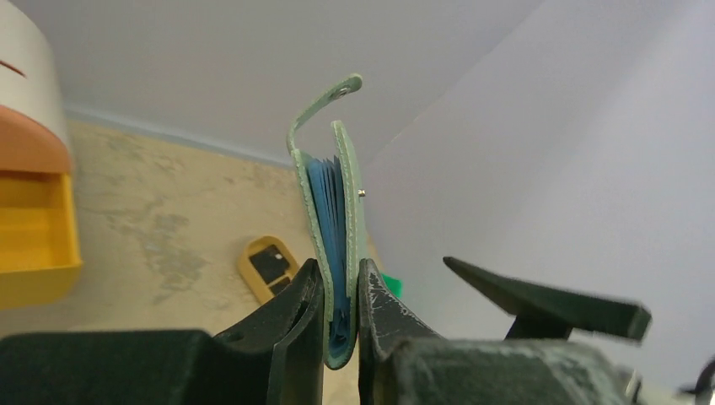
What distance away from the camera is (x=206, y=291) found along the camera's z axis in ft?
1.95

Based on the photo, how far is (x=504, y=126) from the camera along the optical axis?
0.83 meters

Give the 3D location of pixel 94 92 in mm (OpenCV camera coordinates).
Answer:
(-453, -192, 606)

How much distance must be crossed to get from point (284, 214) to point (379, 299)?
758mm

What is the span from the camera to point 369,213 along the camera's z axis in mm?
1065

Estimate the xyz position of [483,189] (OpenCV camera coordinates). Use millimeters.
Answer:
(280, -39, 842)

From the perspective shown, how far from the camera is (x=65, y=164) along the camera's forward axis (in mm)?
367

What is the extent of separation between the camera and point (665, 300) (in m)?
0.60

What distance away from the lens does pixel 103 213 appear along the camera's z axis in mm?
552

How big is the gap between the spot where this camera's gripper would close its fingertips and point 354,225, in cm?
3.8

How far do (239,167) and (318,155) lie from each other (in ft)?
0.76

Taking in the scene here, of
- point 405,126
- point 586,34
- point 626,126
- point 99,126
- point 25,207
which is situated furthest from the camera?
point 405,126

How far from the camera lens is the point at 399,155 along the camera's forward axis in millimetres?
1029

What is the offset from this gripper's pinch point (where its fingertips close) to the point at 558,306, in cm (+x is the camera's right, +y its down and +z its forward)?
(12.9, 3.7, 7.4)

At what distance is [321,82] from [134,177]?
1.324 ft

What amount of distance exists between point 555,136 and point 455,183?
0.24m

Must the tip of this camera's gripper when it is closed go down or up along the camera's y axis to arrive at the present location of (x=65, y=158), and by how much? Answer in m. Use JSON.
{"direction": "up", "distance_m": 0.073}

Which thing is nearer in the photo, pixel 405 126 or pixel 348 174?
pixel 348 174

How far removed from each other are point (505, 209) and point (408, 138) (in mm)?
347

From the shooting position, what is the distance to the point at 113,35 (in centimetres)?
54.2

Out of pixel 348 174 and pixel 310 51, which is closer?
pixel 348 174

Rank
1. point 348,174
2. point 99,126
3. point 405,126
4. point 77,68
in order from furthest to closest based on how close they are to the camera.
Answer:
point 405,126
point 99,126
point 77,68
point 348,174

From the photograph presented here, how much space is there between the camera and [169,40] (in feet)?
1.90

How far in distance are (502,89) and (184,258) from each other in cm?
76.5

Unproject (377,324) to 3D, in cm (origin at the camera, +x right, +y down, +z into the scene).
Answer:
(0.3, 2.6, 8.0)

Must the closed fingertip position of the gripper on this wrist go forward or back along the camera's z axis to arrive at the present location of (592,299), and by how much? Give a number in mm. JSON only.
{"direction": "forward", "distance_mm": 67}

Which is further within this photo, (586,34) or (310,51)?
(586,34)
